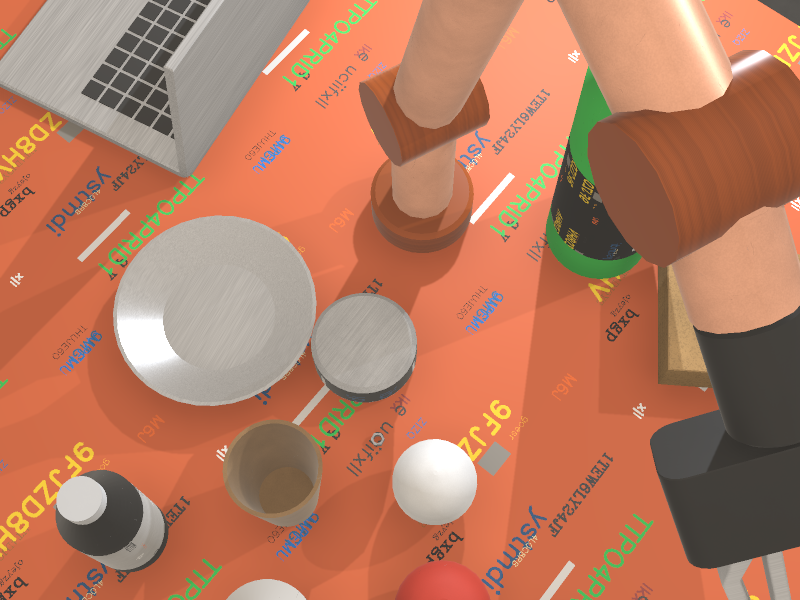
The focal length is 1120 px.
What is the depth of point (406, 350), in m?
0.887
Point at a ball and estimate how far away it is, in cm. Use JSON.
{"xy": [434, 482], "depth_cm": 82.0}
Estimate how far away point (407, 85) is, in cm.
72.6
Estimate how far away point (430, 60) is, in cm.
65.8
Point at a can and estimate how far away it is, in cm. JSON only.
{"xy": [364, 347], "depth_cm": 88.8}
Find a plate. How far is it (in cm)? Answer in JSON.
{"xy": [214, 310], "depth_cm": 93.4}
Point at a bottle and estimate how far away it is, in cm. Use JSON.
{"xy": [111, 521], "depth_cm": 75.6}
